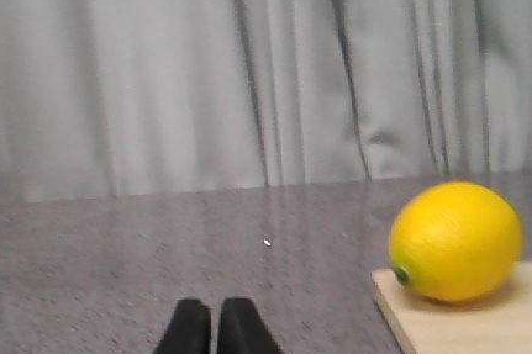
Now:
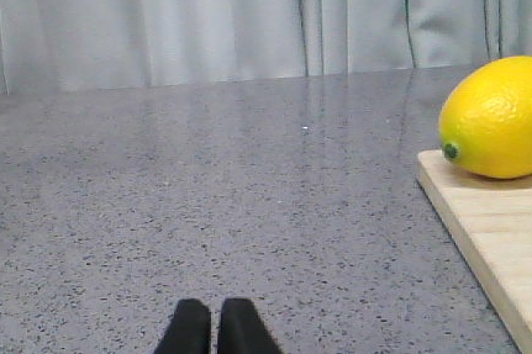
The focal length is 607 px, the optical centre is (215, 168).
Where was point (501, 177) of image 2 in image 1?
[452, 300]
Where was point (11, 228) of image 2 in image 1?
out of view
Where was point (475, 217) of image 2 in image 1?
[430, 345]
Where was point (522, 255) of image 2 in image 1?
out of view
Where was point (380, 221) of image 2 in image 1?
[342, 345]
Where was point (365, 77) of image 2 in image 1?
[322, 187]
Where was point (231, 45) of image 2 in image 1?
[193, 156]
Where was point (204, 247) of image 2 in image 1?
out of view
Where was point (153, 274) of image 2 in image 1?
out of view
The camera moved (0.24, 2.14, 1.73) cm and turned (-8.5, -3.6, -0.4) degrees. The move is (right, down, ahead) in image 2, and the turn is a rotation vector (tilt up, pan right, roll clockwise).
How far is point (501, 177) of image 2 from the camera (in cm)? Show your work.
Match in image 1: (452, 300)
Lens distortion: small
Without the rotation = (452, 300) rotated by (8.5, 3.6, 0.4) degrees = (491, 212)
Parallax in y = 212 - 177 = 35 px
Pixels from centre = 212 - 168 = 44 px
Depth = (focal length × move down - pixels from centre × move ahead) / parallax = (607 × 2.14 - 44 × 1.73) / 35 = (1298.98 - 76.12) / 35 = 1222.86 / 35 = 34.9 cm
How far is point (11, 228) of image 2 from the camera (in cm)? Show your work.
Match in image 1: out of view, so can't triangulate
Depth ≈ 40.3 cm
